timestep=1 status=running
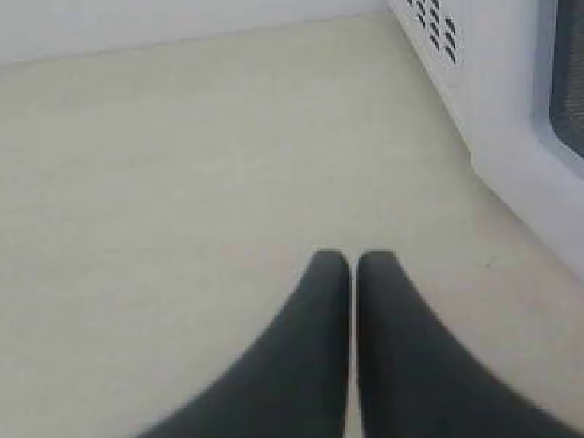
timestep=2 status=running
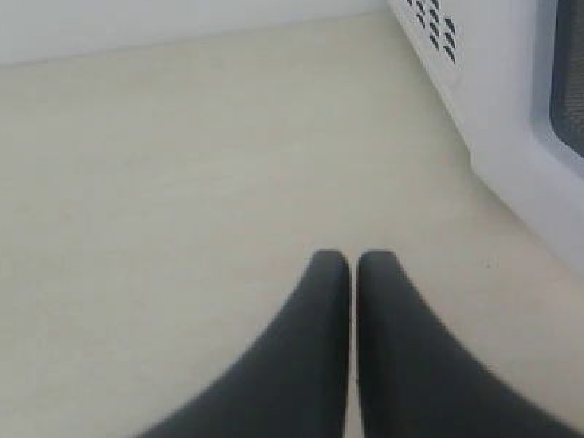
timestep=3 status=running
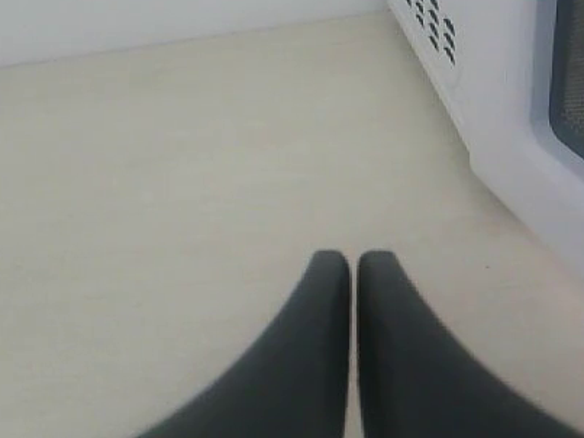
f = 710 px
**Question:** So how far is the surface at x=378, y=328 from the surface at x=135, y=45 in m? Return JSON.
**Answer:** {"result_m": 0.618}

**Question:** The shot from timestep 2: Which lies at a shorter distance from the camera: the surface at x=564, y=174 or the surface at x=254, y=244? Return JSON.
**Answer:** {"result": "surface at x=564, y=174"}

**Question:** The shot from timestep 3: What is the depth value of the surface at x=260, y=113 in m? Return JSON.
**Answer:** {"result_m": 0.547}

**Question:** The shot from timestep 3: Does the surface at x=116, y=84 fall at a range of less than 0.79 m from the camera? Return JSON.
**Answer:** {"result": true}

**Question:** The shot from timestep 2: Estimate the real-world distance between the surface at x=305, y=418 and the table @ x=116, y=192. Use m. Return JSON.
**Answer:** {"result_m": 0.440}

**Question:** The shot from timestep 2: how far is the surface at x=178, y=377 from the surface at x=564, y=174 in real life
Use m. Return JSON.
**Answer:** {"result_m": 0.209}

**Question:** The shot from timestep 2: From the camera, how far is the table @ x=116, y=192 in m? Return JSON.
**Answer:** {"result_m": 0.490}

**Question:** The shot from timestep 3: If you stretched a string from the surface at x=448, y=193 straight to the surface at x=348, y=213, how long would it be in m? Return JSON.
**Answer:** {"result_m": 0.064}

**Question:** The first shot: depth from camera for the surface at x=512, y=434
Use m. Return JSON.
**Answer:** {"result_m": 0.063}

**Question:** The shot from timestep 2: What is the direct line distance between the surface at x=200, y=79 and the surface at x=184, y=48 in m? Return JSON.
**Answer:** {"result_m": 0.069}

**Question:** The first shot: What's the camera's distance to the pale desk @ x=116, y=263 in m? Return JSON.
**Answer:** {"result_m": 0.432}

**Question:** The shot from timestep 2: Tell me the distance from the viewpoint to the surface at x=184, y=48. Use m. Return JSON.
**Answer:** {"result_m": 0.661}

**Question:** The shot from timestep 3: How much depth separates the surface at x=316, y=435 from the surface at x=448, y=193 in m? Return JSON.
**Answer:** {"result_m": 0.372}

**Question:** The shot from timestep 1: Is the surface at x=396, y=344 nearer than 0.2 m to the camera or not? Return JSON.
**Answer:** {"result": true}

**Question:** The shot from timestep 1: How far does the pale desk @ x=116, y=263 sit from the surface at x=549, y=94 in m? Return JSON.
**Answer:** {"result_m": 0.261}

